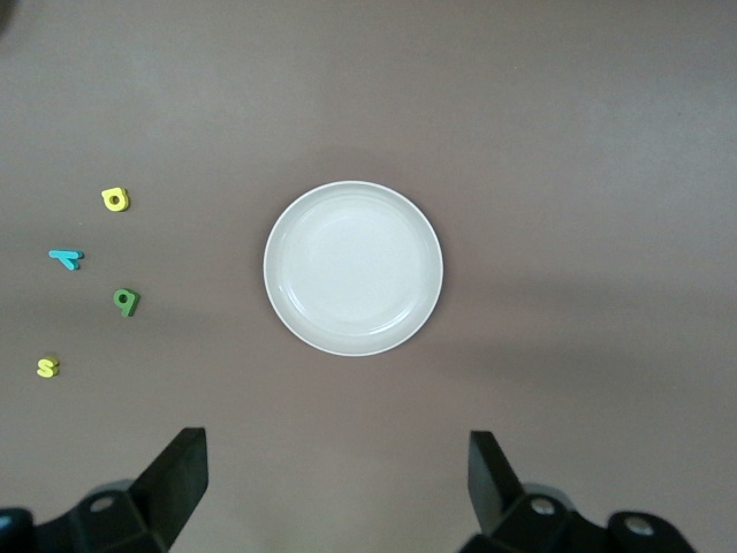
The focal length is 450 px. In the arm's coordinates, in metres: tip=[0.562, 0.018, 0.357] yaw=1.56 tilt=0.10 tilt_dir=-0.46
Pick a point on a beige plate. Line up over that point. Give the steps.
Beige plate: pixel (354, 266)
Going straight down, the gripper lands at: (372, 266)
Offset right in the image ≈ -0.021 m
Offset up in the image ≈ 0.001 m
Image right, in the arm's axes = (cos(yaw), sin(yaw)) = (cos(1.56), sin(1.56)) = (0.011, 1.000)
Image up, in the arm's axes = (-sin(yaw), cos(yaw)) = (-1.000, 0.011)
Move = offset right × image right + offset up × image up = -0.021 × (0.011, 1.000) + 0.001 × (-1.000, 0.011) = (-0.001, -0.021) m
Target = tip + move = (0.562, 0.018) + (-0.001, -0.021) = (0.561, -0.003) m
Length of the move = √((-0.001)² + (-0.021)²) = 0.021 m
Lined up already (within 0.02 m)? 0.021 ≥ 0.02, so no
